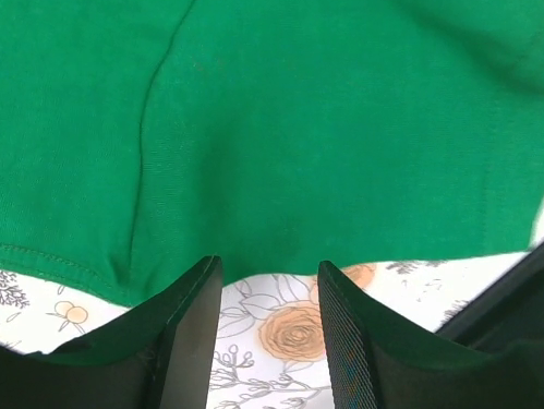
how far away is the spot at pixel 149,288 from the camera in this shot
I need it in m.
approx. 0.183 m
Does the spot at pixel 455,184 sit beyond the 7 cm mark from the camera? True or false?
true
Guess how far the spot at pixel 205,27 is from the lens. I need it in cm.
approx. 13.2 cm
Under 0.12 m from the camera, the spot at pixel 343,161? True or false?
false
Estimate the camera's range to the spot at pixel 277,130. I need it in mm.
approx. 150 mm
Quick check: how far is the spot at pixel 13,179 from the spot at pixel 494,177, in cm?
approx. 17.9 cm
